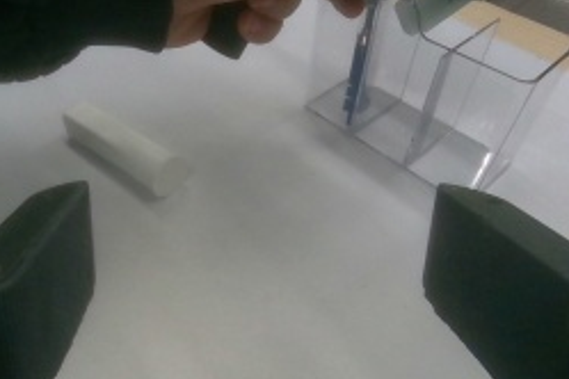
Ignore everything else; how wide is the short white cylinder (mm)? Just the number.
25
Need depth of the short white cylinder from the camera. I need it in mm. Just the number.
292
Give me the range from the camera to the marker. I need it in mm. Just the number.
258
